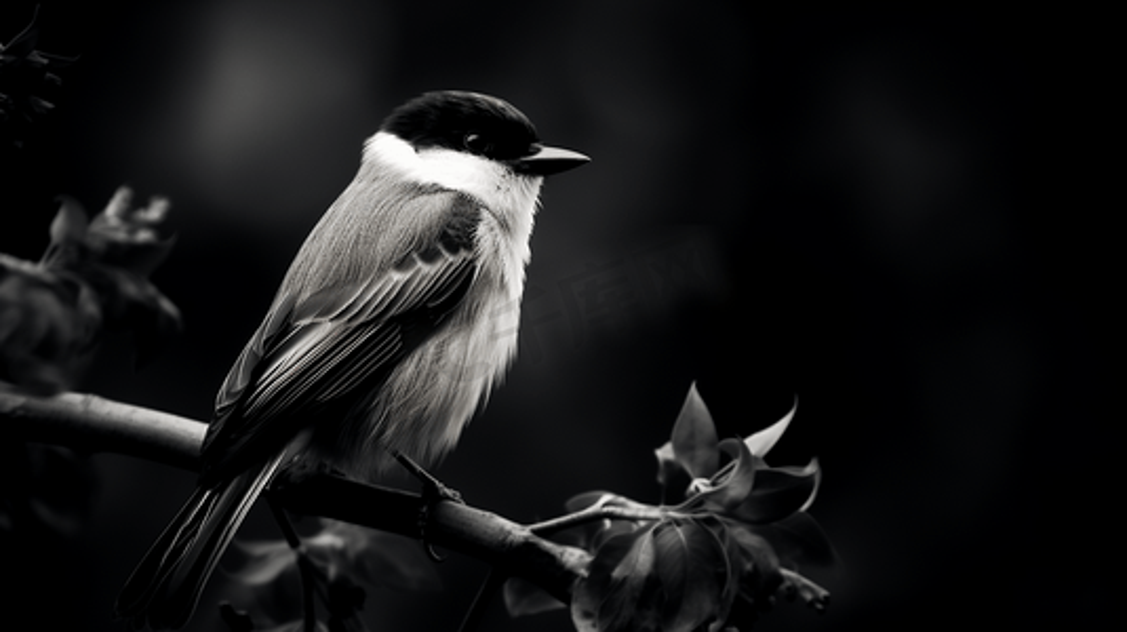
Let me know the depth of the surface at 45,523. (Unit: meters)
0.263 meters.
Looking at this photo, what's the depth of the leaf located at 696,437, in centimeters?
26.4 centimeters.
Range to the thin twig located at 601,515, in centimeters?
25.3 centimeters.
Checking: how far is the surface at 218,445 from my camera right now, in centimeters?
27.5 centimeters.
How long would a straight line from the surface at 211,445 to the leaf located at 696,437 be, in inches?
3.2 inches.
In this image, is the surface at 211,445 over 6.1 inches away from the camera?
Yes.
